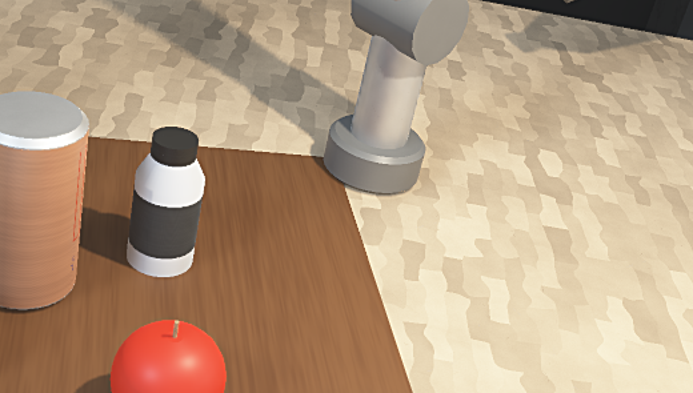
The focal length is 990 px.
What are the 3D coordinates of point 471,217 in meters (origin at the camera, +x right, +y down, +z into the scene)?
(0.100, 0.017, 0.812)

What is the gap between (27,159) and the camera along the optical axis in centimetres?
54.3

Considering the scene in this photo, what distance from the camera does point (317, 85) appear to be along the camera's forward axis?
0.97 meters

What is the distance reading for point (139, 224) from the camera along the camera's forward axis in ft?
2.11

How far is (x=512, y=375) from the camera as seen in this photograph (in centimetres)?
65.4

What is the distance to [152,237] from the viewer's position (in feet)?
2.11

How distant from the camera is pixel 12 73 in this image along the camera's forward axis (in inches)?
33.95

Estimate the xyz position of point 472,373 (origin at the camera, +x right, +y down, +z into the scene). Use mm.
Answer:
(80, 113, 646)

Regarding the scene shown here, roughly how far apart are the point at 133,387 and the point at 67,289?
128 millimetres

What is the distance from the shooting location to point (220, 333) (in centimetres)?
62.5

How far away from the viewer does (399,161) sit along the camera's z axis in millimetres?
796

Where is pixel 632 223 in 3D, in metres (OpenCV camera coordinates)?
(0.240, 0.022, 0.859)

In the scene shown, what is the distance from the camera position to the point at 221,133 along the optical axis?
84.7 cm
